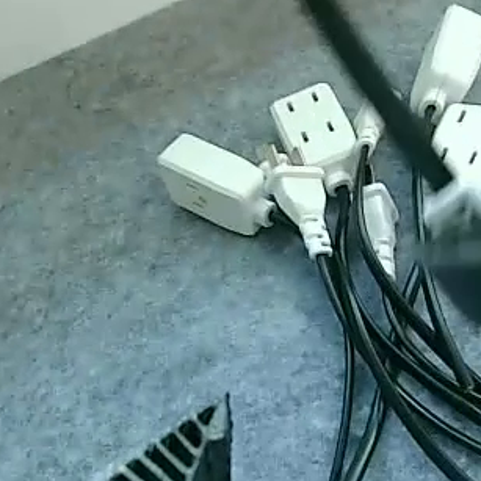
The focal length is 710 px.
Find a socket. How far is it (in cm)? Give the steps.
Pixel: (215, 184)
Opposite edges: (200, 217), (232, 154)
Span in pixels = √((232 − 200)² + (217 − 154)²) = 71 px
Real span ≈ 3.1 cm
Depth = focal length × real span / span in pixels = 710 × 3.1 / 71 = 31.0 cm
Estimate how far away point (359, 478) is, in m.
0.225
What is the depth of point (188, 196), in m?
0.313
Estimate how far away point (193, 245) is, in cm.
31.5
